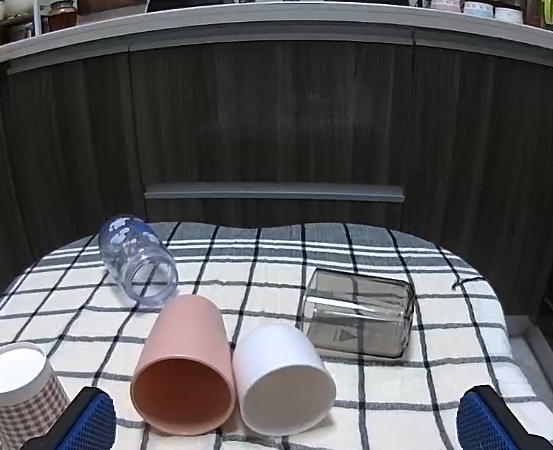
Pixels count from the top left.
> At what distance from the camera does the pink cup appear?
31.1 cm
